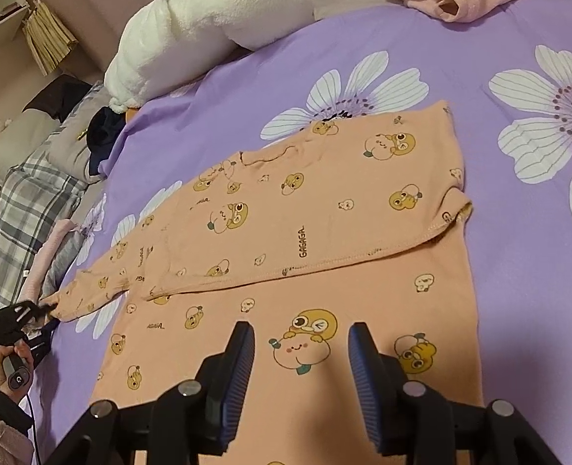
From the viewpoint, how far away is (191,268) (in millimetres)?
281

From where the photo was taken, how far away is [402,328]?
0.504 ft

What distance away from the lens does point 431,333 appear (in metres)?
0.143

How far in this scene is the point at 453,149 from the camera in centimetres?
20.6

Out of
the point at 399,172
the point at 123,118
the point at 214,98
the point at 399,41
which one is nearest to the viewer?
the point at 399,172

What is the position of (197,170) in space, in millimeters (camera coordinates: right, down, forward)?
(-135, -96, 445)

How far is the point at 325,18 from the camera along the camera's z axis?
0.434 meters

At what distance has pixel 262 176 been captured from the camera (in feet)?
1.070

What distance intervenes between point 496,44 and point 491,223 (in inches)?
10.53

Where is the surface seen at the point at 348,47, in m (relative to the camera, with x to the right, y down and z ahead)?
(0.089, -0.280, 0.391)

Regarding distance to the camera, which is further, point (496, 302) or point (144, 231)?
point (144, 231)

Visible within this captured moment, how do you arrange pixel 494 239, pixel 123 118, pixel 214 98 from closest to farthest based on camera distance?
pixel 494 239
pixel 214 98
pixel 123 118

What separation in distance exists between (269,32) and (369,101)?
0.794 ft

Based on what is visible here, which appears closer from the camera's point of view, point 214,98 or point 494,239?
point 494,239

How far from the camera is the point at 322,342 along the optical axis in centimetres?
17.4

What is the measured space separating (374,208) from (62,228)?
0.671 meters

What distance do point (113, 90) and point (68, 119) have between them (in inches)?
24.33

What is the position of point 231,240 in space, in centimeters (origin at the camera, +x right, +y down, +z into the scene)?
(-5.1, 0.7, 27.9)

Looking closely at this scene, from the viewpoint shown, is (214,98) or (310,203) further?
(214,98)

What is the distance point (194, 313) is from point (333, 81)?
34.4 centimetres

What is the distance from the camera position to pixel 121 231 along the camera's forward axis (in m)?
0.481

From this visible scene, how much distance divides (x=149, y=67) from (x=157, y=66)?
0.015 meters

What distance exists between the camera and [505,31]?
248 millimetres
